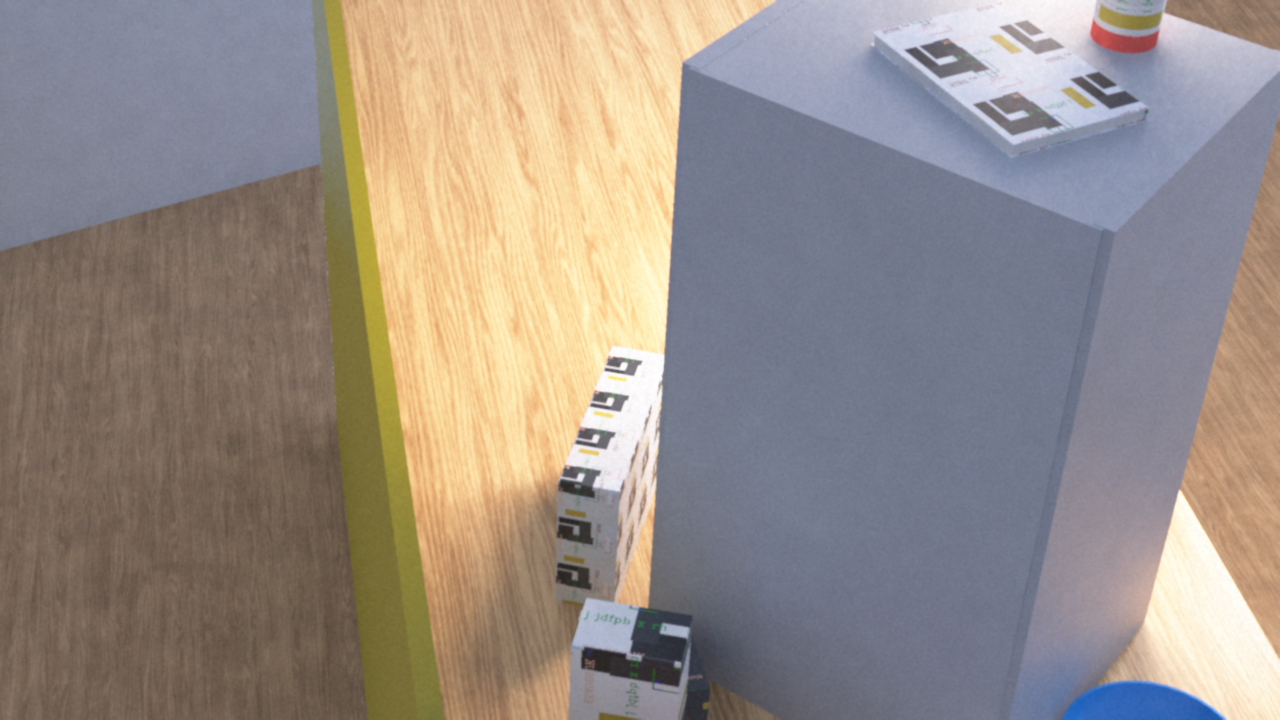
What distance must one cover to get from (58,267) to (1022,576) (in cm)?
266.5

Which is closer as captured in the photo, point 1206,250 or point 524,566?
point 1206,250

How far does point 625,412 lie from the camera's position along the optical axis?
1984 millimetres

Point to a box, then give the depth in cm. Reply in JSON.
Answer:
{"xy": [609, 479], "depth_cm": 190.6}

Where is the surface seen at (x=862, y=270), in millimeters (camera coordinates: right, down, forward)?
(168, -67, 1569)

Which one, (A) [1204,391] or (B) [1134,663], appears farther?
(B) [1134,663]

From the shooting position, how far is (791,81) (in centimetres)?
156.7

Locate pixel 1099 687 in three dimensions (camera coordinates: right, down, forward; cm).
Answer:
(41.6, 29.6, 188.5)

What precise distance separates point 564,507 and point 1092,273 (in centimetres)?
64.1

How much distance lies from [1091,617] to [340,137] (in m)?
1.000

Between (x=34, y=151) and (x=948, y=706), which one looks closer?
(x=948, y=706)

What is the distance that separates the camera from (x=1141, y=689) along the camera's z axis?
1.893 m

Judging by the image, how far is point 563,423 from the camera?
2.209 metres

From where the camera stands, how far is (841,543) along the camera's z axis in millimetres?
1727

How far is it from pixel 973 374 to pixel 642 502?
569 mm

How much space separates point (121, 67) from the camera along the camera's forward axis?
3.837 meters

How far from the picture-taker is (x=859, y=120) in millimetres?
1526

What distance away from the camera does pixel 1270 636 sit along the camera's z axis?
3.233 m
